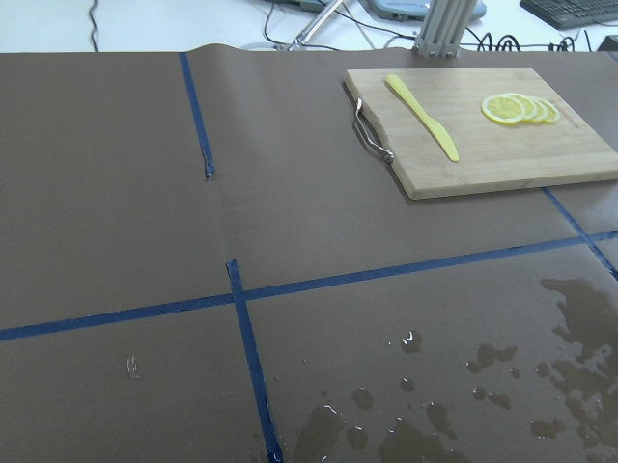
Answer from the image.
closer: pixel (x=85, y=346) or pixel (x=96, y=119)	pixel (x=85, y=346)
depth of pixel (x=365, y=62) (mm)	679
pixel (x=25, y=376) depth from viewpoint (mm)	325
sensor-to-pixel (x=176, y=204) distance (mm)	450
